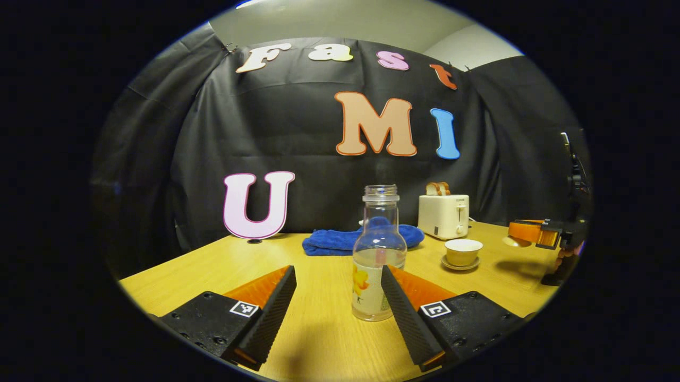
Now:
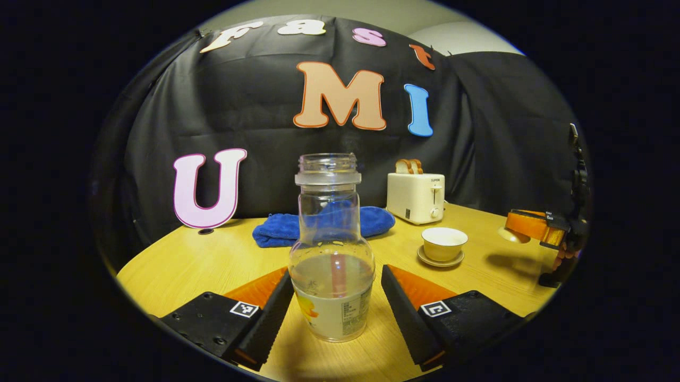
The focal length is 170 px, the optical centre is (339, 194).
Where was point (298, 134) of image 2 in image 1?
[340, 161]
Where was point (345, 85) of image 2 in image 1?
[378, 114]
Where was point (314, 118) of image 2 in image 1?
[354, 146]
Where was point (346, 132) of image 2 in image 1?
[381, 159]
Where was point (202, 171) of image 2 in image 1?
[253, 189]
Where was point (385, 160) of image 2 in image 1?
[417, 184]
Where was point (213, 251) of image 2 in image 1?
[259, 258]
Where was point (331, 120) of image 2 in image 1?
[368, 148]
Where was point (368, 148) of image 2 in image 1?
[401, 173]
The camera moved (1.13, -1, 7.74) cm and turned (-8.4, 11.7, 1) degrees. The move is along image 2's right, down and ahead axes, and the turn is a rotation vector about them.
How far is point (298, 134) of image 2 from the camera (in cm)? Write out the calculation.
Match in image 1: (340, 161)
Lens distortion: too large to triangulate
Depth ≈ 53.4 cm
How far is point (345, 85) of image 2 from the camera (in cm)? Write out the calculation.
Match in image 1: (378, 114)
Lens distortion: too large to triangulate
Depth ≈ 53.8 cm
